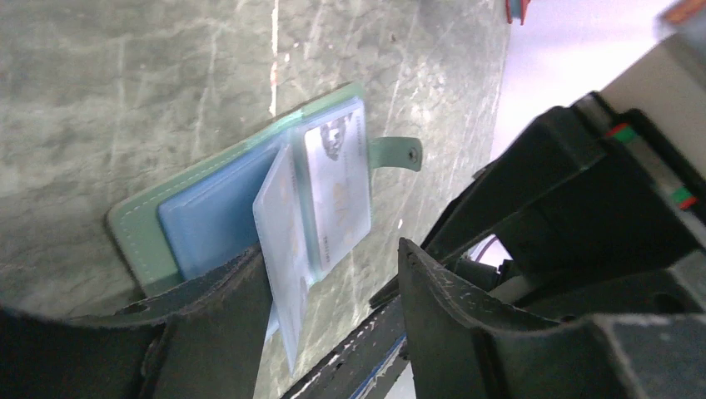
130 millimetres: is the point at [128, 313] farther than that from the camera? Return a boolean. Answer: false
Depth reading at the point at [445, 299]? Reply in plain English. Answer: From the lens, the point at [445, 299] is about 83 millimetres away.
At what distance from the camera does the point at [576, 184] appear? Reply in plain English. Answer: Relative to the camera, the point at [576, 184] sits at a depth of 126 millimetres.
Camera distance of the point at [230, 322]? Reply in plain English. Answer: The point at [230, 322] is at a depth of 89 millimetres.
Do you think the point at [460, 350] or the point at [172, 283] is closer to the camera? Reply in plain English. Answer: Of the point at [172, 283] and the point at [460, 350], the one nearer the lens is the point at [460, 350].
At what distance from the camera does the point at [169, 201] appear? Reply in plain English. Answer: In camera coordinates, the point at [169, 201] has a depth of 123 millimetres.
